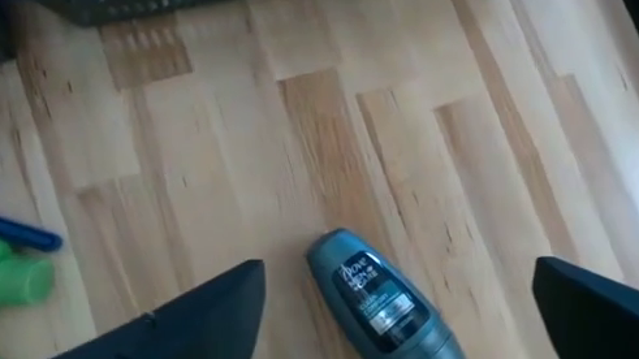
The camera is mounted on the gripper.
From the camera's view, is the claim 'the thin blue stick at (1, 226) is not right of the grey-blue oval roll-on at (389, 320)' mistaken?

No

Sorting detections by x ascending, would the thin blue stick at (1, 226) come after or before an object sitting exactly at the image centre?

Before

